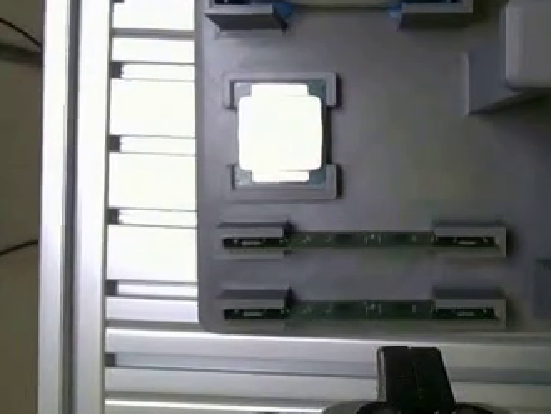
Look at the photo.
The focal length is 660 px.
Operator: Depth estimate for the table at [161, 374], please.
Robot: Around 373 mm.
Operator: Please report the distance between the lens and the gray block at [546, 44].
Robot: Around 195 mm.
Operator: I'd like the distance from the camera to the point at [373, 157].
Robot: Around 340 mm.
